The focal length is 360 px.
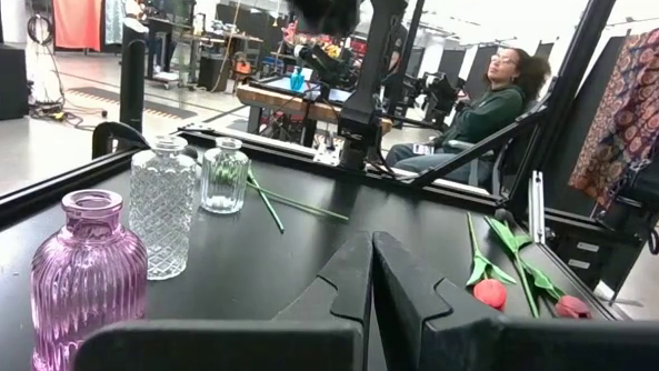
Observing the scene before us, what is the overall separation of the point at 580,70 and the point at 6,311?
87.5 centimetres

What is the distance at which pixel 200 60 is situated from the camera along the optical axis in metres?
5.33

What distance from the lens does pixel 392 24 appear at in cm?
65.8

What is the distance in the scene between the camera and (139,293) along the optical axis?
24.0 cm

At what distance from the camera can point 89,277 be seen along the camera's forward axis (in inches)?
8.42

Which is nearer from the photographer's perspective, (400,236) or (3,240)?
(3,240)

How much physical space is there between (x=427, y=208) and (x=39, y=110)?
382.8 centimetres

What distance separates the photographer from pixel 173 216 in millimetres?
334

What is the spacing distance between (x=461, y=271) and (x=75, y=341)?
432 mm

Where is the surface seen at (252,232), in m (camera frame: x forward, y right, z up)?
(0.474, -0.100, -0.062)

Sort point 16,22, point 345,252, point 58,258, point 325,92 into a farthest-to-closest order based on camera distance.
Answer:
point 16,22 → point 325,92 → point 58,258 → point 345,252

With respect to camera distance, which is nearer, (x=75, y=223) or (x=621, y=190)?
(x=75, y=223)

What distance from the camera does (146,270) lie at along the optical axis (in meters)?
0.25

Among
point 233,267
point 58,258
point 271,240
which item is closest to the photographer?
point 58,258

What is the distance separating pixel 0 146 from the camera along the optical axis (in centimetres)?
248.5

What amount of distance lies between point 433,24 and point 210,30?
10.244 feet

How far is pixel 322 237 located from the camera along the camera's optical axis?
0.50 meters

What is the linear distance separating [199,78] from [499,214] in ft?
18.07

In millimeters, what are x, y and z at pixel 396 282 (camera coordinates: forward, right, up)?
(76, 14, -21)

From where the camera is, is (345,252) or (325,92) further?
(325,92)

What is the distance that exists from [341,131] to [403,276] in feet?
2.24

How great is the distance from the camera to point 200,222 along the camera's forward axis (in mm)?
471

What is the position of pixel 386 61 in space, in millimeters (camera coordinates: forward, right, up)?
(687, 109, 237)
